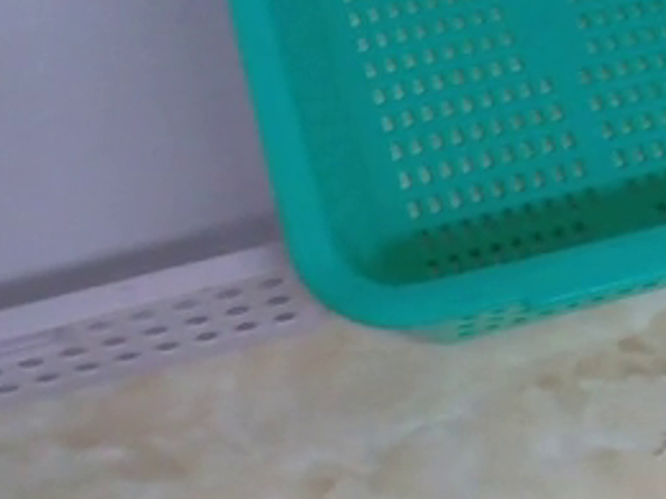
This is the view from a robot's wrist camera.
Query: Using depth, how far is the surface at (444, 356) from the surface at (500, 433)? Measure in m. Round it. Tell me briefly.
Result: The estimated distance from the surface at (500, 433) to the surface at (444, 356) is 0.04 m.
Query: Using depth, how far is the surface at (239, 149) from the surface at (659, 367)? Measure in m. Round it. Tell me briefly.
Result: The estimated distance from the surface at (659, 367) to the surface at (239, 149) is 0.20 m.
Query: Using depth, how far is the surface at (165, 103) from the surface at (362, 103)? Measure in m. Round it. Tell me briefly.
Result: The estimated distance from the surface at (362, 103) to the surface at (165, 103) is 0.09 m.
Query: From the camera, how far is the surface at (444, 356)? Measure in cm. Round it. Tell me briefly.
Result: Relative to the camera, the surface at (444, 356) sits at a depth of 39 cm.
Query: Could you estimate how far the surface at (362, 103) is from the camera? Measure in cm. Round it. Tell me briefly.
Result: Looking through the camera, the surface at (362, 103) is about 45 cm away.
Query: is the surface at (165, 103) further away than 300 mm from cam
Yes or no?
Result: yes
